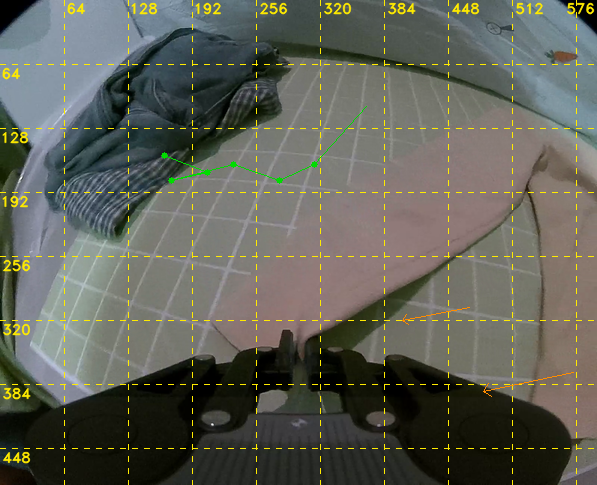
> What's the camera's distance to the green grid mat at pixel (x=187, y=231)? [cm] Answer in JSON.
{"estimate_cm": 23.0}
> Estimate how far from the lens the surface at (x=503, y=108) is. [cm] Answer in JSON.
{"estimate_cm": 32.2}
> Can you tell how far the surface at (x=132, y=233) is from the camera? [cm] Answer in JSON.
{"estimate_cm": 23.6}
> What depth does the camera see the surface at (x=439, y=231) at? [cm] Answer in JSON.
{"estimate_cm": 20.5}
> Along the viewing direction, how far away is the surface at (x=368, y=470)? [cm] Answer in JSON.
{"estimate_cm": 4.2}
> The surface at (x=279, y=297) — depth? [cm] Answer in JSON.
{"estimate_cm": 18.6}
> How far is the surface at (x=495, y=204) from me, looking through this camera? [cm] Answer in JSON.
{"estimate_cm": 21.9}
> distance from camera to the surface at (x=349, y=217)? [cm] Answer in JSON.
{"estimate_cm": 21.7}
